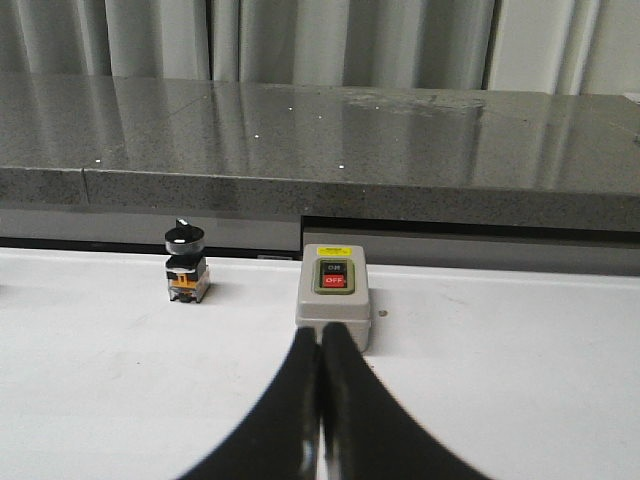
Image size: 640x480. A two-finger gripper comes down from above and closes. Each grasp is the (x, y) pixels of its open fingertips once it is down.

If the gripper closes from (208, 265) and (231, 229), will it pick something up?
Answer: No

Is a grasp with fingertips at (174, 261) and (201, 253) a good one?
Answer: No

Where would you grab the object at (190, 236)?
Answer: [[154, 255], [213, 260]]

